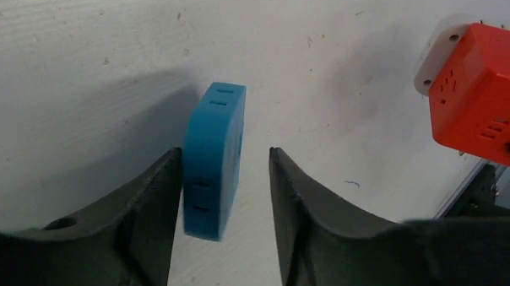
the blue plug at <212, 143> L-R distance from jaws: 0.4 centimeters to the left
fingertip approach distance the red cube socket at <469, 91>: 4.2 centimeters
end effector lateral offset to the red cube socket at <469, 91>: 13.3 centimeters to the right
